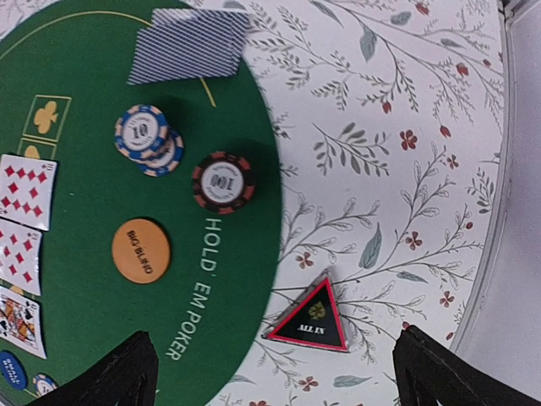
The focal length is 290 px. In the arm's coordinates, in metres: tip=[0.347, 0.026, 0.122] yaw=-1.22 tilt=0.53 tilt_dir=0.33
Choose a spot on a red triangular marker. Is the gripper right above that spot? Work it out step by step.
Red triangular marker: pixel (311, 317)
Spot straight below the gripper: (273, 288)
Error right in the image ≈ 0.026 m
Error up in the image ≈ -0.020 m
Image right, in the arm's axes = (cos(yaw), sin(yaw)) = (cos(-1.22), sin(-1.22)) = (0.344, -0.939)
Image up, in the arm's axes = (-sin(yaw), cos(yaw)) = (0.939, 0.344)
Move = error right * image right + error up * image up = 0.026 * (0.344, -0.939) + (-0.020) * (0.939, 0.344) = (-0.010, -0.031) m
Goal = tip + move = (0.347, 0.026) + (-0.010, -0.031) = (0.337, -0.005) m
Distance to move = sqrt((-0.010)^2 + (-0.031)^2) = 0.033 m
Lined up (within 0.02 m)? 0.033 >= 0.02, so no
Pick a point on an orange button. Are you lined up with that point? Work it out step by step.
Orange button: pixel (141, 250)
Spot straight below the gripper: (273, 288)
Error right in the image ≈ -0.098 m
Error up in the image ≈ 0.027 m
Image right, in the arm's axes = (cos(yaw), sin(yaw)) = (cos(-1.22), sin(-1.22)) = (0.344, -0.939)
Image up, in the arm's axes = (-sin(yaw), cos(yaw)) = (0.939, 0.344)
Move = error right * image right + error up * image up = -0.098 * (0.344, -0.939) + 0.027 * (0.939, 0.344) = (-0.008, 0.101) m
Goal = tip + move = (0.347, 0.026) + (-0.008, 0.101) = (0.339, 0.127) m
Distance to move = sqrt((-0.008)^2 + 0.101^2) = 0.101 m
Lined up (within 0.02 m)? 0.101 >= 0.02, so no
